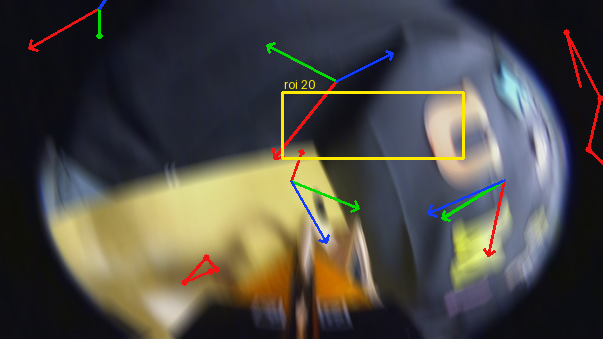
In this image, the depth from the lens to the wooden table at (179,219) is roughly 5 in.
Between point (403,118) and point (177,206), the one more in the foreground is point (177,206).
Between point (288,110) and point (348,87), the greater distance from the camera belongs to point (288,110).
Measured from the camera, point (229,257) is 6 in away.
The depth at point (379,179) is 18 in.
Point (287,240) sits 9 in from the camera.
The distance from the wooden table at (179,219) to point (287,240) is 6 in.
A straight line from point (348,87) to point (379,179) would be 12 in long.
